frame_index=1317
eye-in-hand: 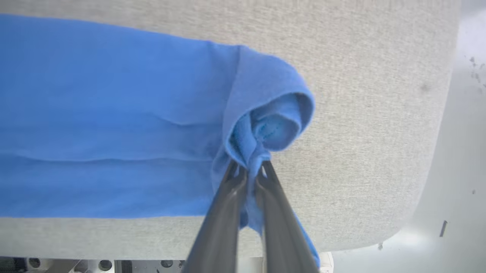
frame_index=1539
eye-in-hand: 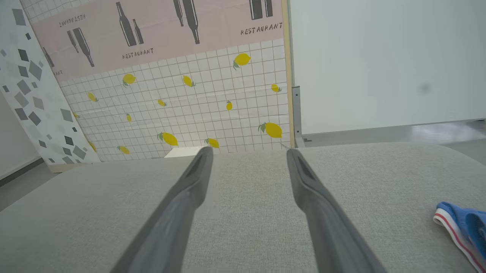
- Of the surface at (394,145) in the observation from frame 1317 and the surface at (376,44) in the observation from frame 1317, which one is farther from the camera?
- The surface at (394,145) in the observation from frame 1317 sits farther back.
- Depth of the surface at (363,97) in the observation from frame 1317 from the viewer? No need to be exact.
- Roughly 204 mm from the viewpoint.
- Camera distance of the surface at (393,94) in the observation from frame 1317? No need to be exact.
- 209 mm or so.
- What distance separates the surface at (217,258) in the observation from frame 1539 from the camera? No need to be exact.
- Around 227 mm.
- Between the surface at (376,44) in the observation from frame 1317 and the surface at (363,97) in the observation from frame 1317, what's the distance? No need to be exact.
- ~54 mm
